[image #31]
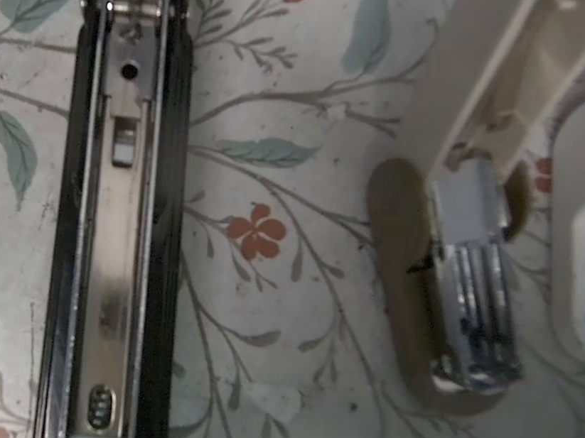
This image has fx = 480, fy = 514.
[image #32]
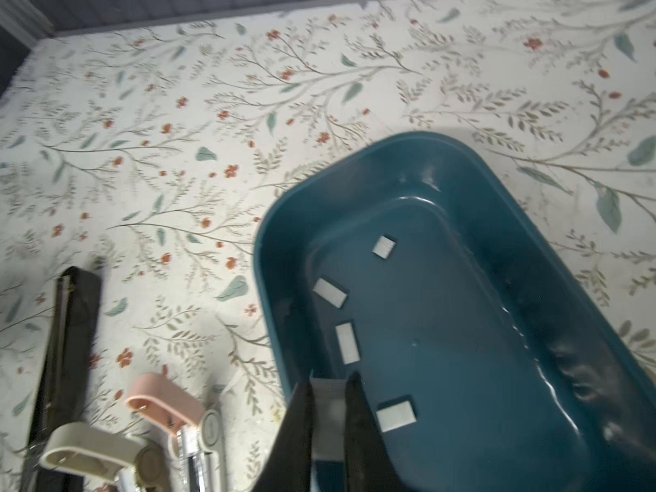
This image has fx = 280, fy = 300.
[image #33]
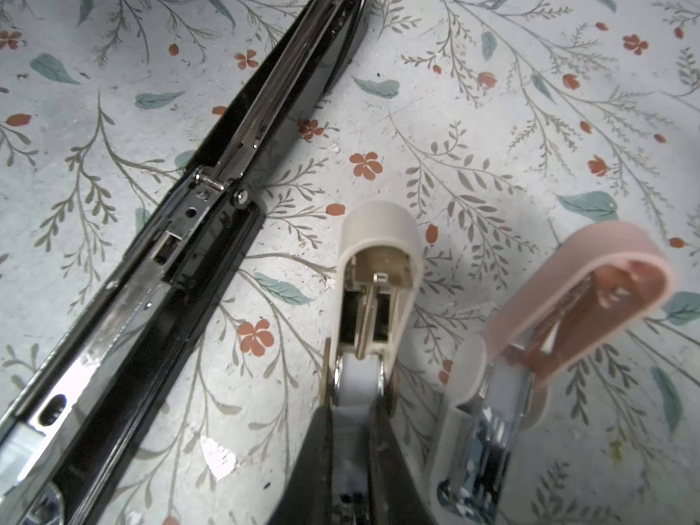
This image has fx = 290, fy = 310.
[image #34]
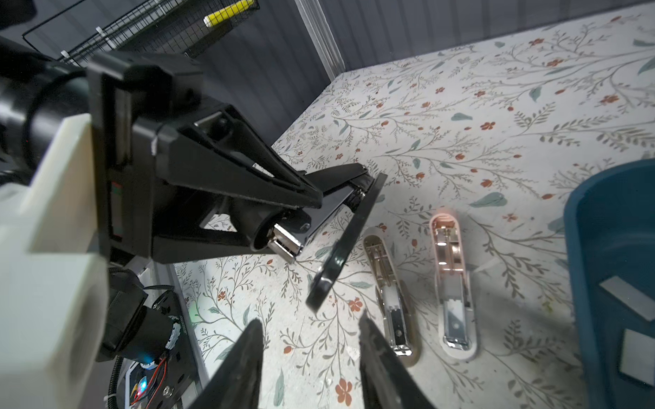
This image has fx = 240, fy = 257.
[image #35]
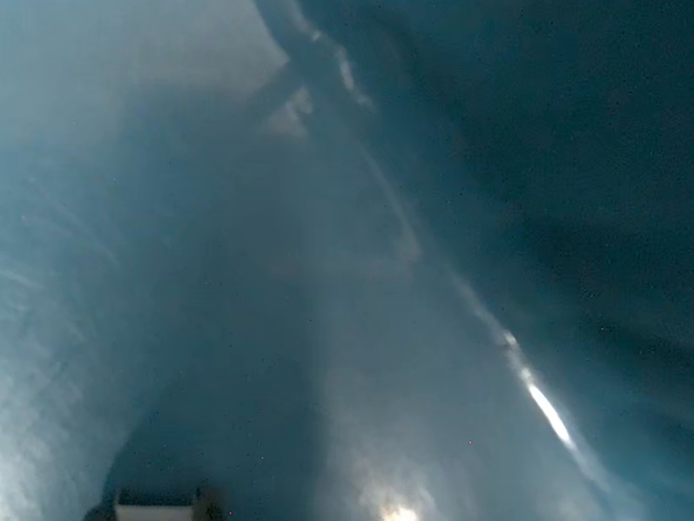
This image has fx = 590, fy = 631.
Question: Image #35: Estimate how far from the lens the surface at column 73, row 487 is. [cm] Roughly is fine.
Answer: 9 centimeters.

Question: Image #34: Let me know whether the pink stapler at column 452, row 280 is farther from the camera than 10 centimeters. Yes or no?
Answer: Yes.

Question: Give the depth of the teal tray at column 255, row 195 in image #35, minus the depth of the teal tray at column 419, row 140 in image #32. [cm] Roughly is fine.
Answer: -10 centimeters.

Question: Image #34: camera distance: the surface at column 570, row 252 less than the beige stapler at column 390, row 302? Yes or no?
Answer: Yes.

